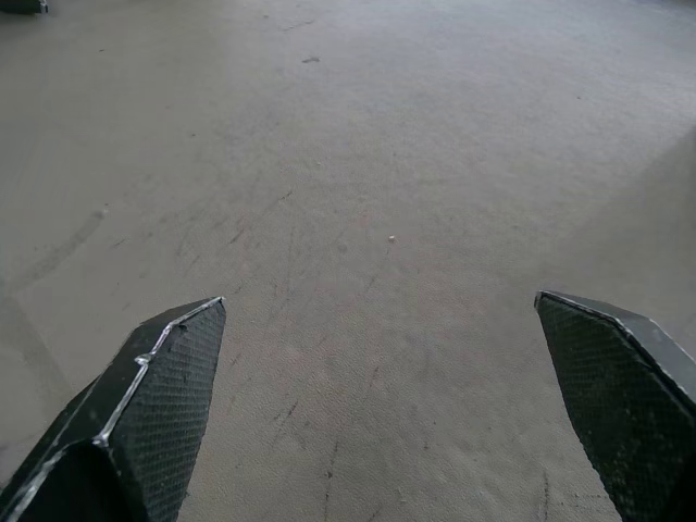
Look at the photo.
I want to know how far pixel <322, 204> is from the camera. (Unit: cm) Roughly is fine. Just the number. 16
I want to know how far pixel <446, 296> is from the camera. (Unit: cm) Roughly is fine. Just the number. 13
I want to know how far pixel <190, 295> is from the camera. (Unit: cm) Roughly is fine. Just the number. 13
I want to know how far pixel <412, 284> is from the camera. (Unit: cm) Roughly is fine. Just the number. 14
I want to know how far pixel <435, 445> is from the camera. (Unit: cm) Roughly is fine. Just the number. 11
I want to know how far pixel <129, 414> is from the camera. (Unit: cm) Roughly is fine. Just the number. 6
